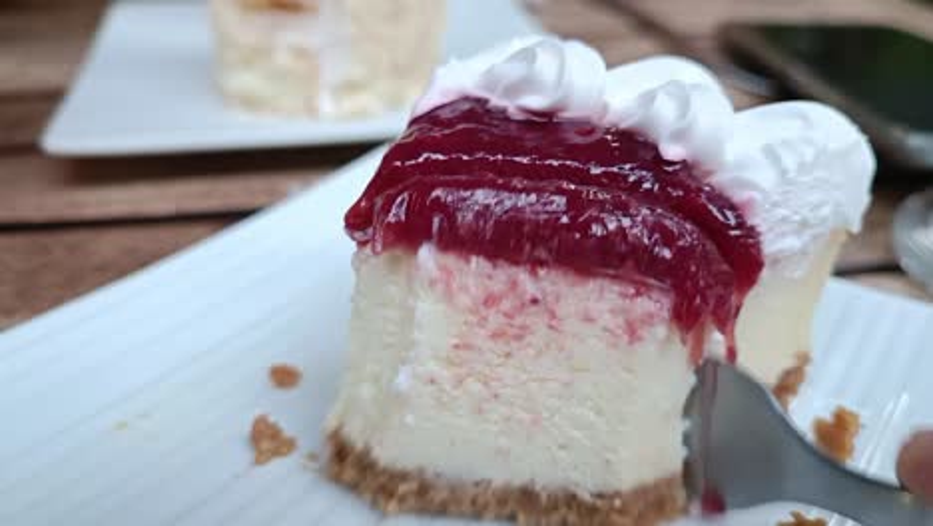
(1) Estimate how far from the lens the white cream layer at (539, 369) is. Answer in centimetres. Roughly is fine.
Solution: 23 centimetres.
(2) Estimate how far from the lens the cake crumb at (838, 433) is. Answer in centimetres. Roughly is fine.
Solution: 25 centimetres.
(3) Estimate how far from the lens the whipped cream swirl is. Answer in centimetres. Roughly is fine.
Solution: 23 centimetres.
